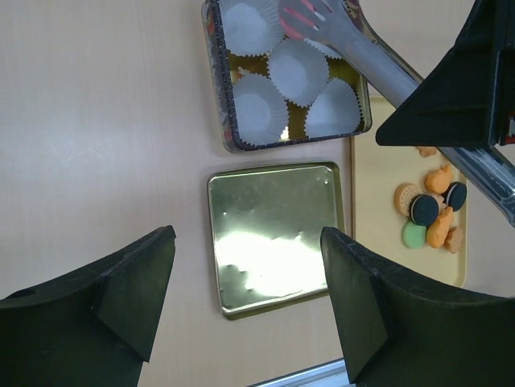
1. If this photo were placed immediately to the right of another photo, would the black cookie seen at (424,209) be closer to the join than to this photo's outer edge?
no
2. Nudging the black cookie seen at (424,209) so it sits further from the image's vertical centre line means moving it which way, left or right?
right
